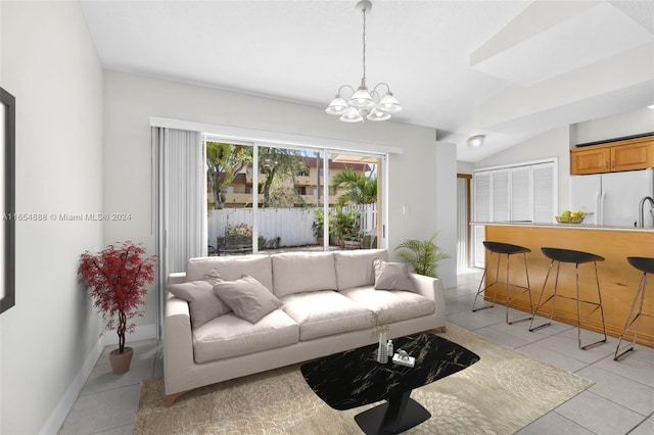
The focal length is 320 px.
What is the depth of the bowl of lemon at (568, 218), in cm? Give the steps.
Endpoints: (555, 217), (584, 217)
True size ≈ 38.1 cm
Apparent size = 584 - 555 = 29 px
Depth = focal length · true size / apparent size = 320 · 38.1 / 29 = 420.4 cm
